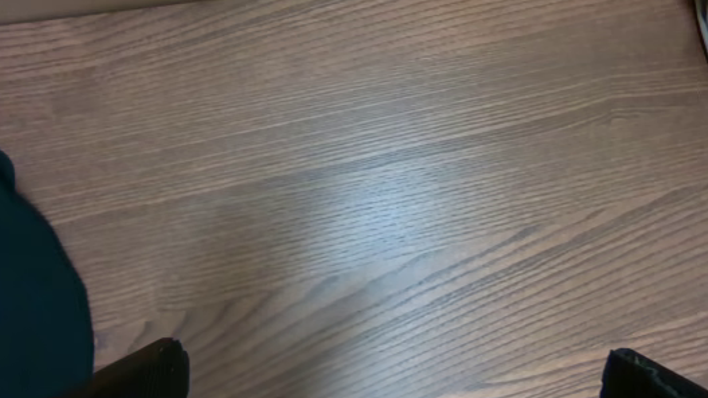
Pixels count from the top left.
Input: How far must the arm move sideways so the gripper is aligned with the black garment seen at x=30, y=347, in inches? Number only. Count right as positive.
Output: -10.5
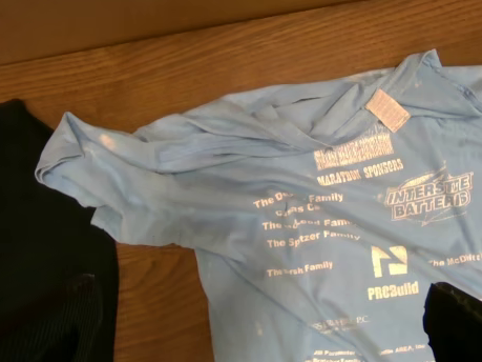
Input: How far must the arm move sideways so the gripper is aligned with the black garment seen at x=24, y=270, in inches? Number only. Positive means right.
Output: -9.9
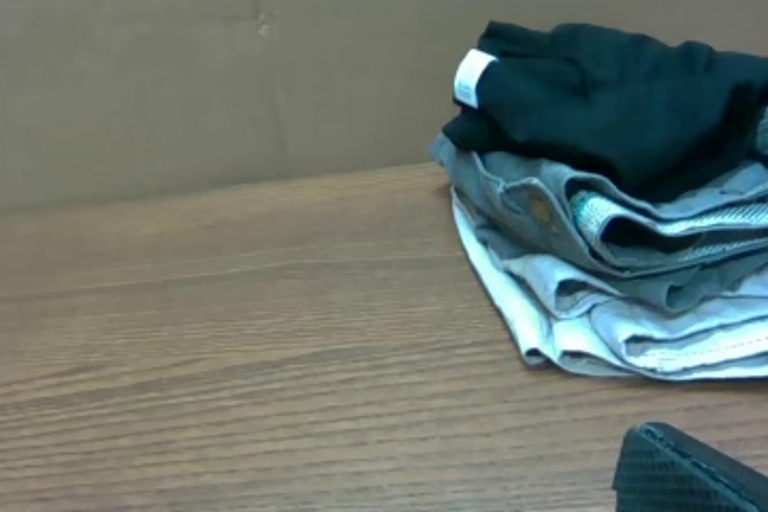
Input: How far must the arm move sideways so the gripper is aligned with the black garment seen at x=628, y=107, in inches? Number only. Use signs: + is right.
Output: 7.0
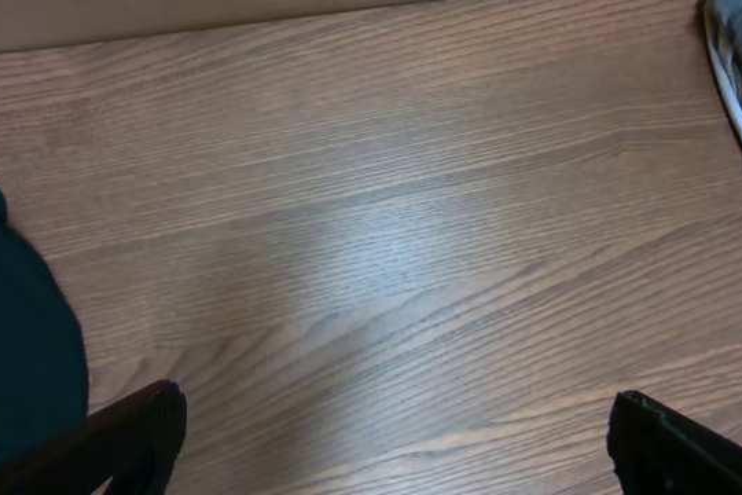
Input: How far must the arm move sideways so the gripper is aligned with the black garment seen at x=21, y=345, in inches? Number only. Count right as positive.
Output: -10.6
